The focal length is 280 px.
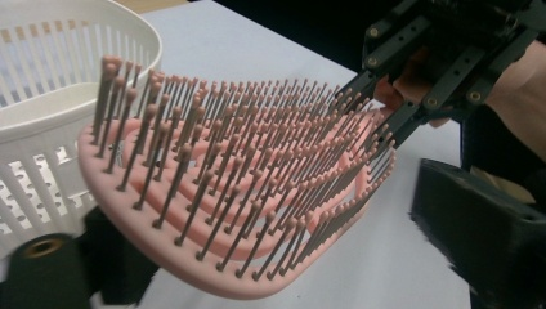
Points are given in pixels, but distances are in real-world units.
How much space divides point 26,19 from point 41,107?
0.209 ft

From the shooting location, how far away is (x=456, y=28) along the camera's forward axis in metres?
0.16

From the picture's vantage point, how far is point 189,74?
34.6cm

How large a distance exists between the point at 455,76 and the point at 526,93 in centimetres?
13.7

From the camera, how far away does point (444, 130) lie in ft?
1.41

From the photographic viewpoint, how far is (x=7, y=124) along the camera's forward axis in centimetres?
19.8

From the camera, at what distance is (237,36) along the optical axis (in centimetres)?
45.3

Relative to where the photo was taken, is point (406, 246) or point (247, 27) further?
point (247, 27)

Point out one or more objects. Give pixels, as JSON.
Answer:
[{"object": "brush", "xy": [245, 193]}]

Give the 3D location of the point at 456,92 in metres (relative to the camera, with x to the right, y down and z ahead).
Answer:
(0.103, -0.035, 0.155)

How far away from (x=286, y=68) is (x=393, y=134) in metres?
0.30

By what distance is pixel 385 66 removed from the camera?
17.1 centimetres

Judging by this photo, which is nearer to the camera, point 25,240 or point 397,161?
point 25,240

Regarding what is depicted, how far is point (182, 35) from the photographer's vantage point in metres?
0.41

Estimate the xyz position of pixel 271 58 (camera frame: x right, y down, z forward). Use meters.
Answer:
(-0.003, -0.149, 0.433)

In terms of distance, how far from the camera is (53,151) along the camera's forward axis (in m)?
0.12

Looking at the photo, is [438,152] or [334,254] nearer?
[334,254]

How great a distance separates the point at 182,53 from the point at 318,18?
930mm
